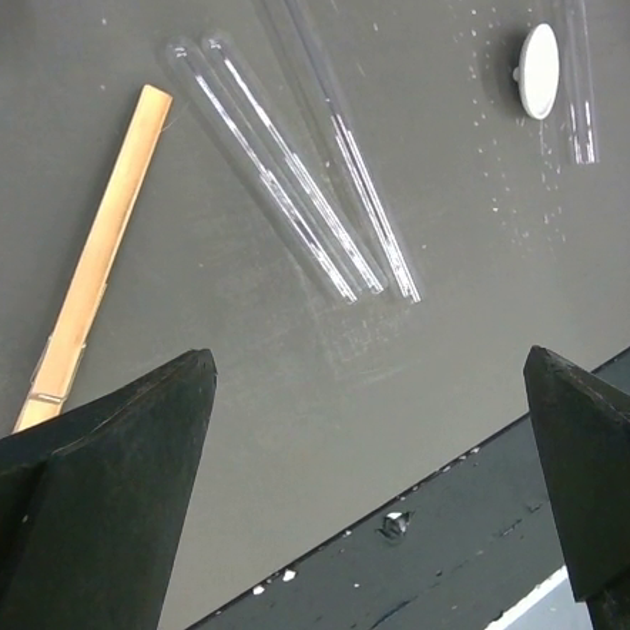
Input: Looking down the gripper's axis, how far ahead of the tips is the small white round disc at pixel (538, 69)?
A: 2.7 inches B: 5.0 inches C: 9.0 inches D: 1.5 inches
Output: C
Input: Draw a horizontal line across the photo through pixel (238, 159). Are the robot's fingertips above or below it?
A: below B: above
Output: A
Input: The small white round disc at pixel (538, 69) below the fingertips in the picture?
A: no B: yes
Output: A
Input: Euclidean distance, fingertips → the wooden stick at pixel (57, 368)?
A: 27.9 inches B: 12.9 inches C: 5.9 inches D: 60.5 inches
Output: C
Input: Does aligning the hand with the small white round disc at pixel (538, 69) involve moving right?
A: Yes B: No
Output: A
